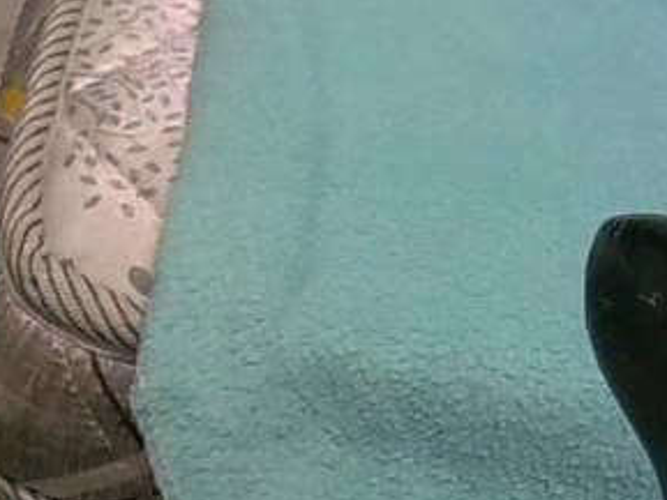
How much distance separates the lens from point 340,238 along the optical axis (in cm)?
22.9

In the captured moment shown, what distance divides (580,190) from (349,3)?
91 mm

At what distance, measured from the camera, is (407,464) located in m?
0.214

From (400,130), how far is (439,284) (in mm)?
50

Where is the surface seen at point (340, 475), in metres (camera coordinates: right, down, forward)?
(0.001, 0.050, 0.213)

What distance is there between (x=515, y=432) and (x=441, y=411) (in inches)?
0.68

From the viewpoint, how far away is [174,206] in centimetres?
22.3

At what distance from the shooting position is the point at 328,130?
251 millimetres

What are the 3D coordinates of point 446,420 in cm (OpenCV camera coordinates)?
(2.4, 3.7, 21.4)

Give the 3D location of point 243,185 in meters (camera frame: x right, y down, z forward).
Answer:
(-0.023, -0.016, 0.232)

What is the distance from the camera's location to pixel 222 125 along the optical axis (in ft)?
0.793

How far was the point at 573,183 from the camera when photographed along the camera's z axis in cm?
25.7

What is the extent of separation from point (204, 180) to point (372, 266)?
0.151 feet

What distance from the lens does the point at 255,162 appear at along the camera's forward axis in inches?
9.33

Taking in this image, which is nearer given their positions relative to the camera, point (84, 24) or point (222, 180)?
point (222, 180)

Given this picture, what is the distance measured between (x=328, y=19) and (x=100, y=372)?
128 mm

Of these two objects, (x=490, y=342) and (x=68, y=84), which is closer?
(x=490, y=342)

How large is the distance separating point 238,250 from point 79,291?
0.131 feet

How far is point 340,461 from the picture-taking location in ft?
0.697

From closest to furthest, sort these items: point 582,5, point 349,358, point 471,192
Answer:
point 349,358 < point 471,192 < point 582,5

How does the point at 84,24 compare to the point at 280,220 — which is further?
the point at 84,24

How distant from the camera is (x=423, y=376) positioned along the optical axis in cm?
21.4

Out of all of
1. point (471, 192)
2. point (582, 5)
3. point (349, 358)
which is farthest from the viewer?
point (582, 5)
